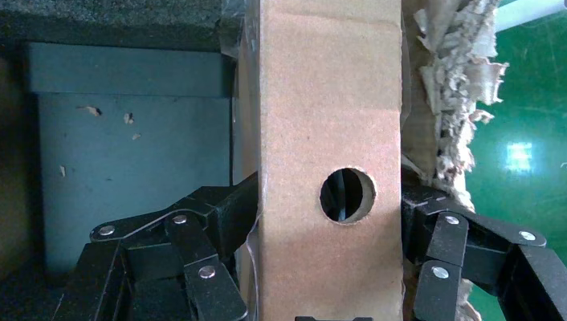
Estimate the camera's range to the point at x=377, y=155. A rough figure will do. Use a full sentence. The range from the camera to the point at x=377, y=155 is 12 centimeters.
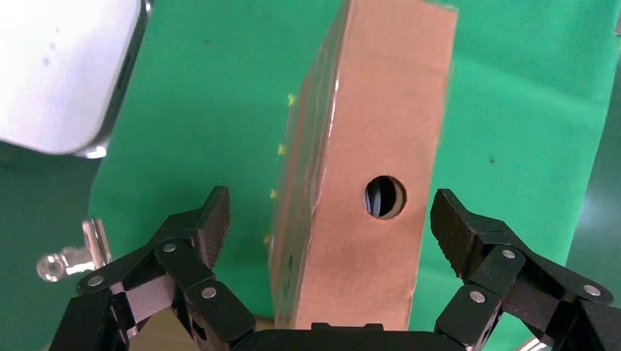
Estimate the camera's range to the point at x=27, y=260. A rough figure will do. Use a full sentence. The range from the camera to the point at x=27, y=260 is 37 centimeters.
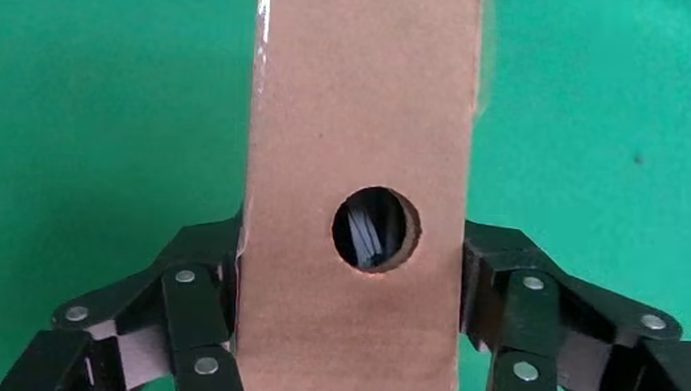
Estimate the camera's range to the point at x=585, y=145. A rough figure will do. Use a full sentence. The range from the camera to the point at x=585, y=145 is 42 centimeters.
